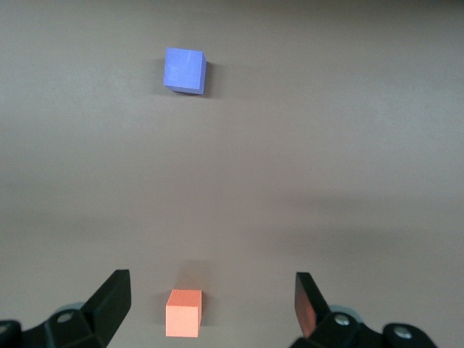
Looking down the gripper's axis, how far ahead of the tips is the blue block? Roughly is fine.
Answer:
13 inches
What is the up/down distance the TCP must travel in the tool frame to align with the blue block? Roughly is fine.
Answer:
up by 8 inches
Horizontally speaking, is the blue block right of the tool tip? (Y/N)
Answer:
N
